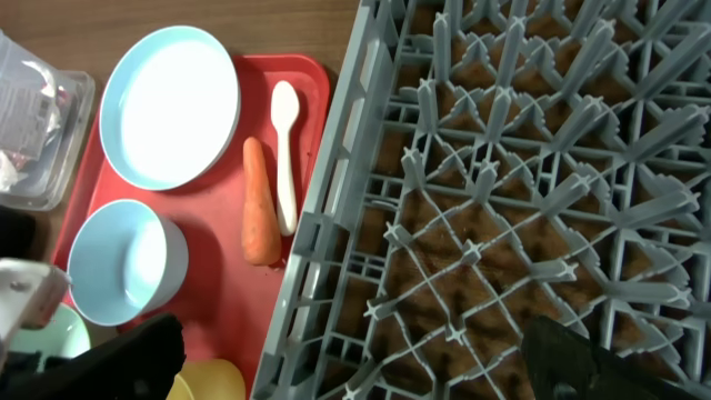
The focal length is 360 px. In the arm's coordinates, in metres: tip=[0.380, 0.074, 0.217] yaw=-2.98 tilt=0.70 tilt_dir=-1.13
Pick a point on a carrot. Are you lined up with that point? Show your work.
Carrot: at (260, 233)
Spot straight below the gripper: (413, 300)
Gap right in the image ≈ -0.130 m
Gap up in the image ≈ 0.056 m
Image right, in the arm's axes = (cos(yaw), sin(yaw)) = (cos(-2.98), sin(-2.98)) = (-0.987, -0.161)
Image up, in the arm's axes = (-sin(yaw), cos(yaw)) = (0.161, -0.987)
Move = gap right * image right + gap up * image up = -0.130 * (-0.987, -0.161) + 0.056 * (0.161, -0.987) = (0.137, -0.034) m
Target = tip + move = (0.380, 0.074) + (0.137, -0.034) = (0.517, 0.040) m
Length of the move = sqrt(0.137^2 + (-0.034)^2) = 0.141 m
Lined up (within 0.02 m)? 0.141 >= 0.02, so no
